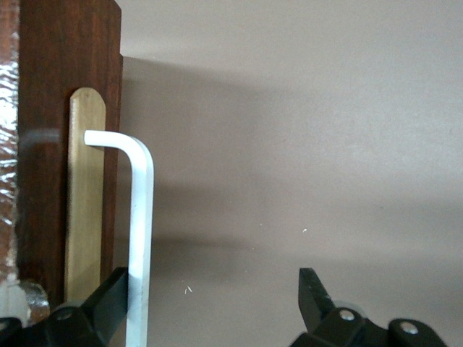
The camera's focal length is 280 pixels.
Input: Side of the handle with respect to the end effector: left or right? Reply in plain English.
Output: I'm going with left.
Input: My hand camera: how far up or down to the handle from my aim? Reply in plain English.
Output: It's 76 millimetres up.
Input: Camera-to-handle range? Reply in plain English.
Output: The depth is 139 millimetres.
